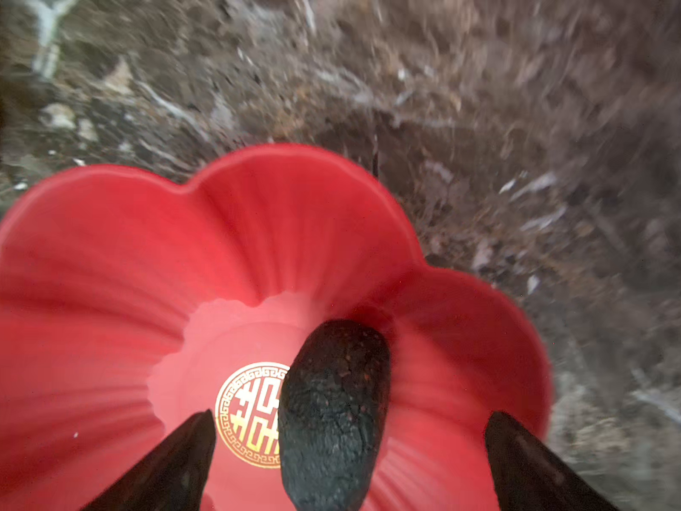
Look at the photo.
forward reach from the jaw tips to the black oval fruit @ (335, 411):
0.9 centimetres.
